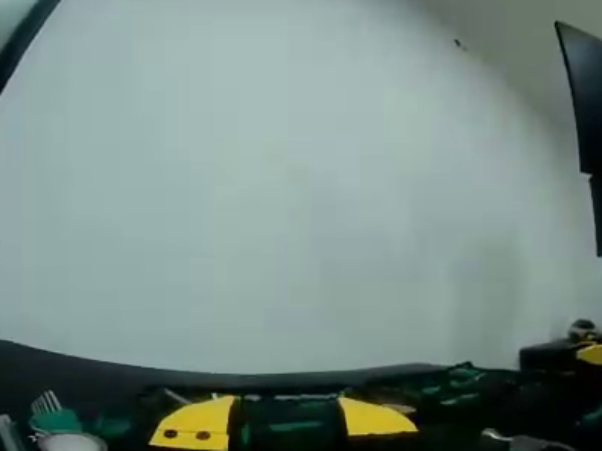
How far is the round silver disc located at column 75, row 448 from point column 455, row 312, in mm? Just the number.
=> 1020
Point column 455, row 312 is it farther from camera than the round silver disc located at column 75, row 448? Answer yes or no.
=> Yes.
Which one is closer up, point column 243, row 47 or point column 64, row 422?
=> point column 64, row 422
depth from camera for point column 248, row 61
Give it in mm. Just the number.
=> 758
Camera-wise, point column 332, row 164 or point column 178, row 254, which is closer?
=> point column 178, row 254
